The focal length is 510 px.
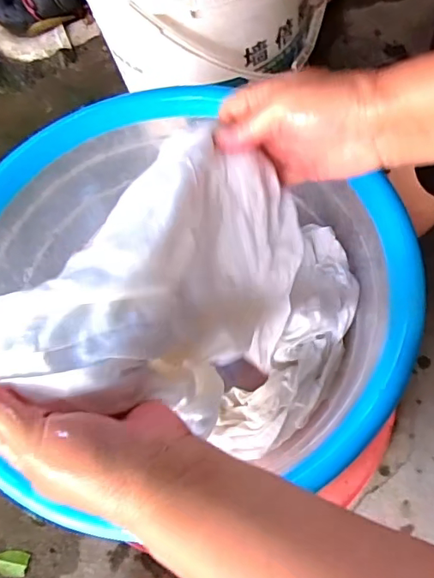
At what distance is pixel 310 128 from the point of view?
1.052 feet

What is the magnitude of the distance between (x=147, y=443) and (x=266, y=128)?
0.208 meters

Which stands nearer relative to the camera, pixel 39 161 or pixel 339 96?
pixel 339 96

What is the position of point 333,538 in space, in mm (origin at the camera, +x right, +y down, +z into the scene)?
(49, 105, 213)

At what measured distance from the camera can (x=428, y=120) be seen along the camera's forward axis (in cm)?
30.2

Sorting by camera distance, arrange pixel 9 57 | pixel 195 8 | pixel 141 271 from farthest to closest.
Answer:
pixel 9 57, pixel 195 8, pixel 141 271

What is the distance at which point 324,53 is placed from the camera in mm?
897

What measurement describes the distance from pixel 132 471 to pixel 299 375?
23.2 cm

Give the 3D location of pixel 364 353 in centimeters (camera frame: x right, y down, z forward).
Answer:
(12.3, 5.4, 42.5)

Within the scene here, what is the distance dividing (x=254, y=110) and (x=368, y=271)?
18.1cm

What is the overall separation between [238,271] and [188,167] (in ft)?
0.339

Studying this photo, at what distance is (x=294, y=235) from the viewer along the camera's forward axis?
15.77 inches

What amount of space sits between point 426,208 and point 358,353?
8.94 inches

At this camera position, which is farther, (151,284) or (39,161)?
(39,161)

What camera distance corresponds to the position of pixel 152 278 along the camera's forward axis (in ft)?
1.001

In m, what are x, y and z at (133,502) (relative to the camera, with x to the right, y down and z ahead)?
(-0.038, 0.097, 0.231)

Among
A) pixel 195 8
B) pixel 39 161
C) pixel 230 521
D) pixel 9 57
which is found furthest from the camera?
pixel 9 57

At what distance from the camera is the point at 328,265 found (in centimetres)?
46.5

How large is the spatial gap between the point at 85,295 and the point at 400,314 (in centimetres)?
23.5

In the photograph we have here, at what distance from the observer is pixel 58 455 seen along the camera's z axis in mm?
236

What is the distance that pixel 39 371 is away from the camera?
0.879ft

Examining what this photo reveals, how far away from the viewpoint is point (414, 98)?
0.980 ft
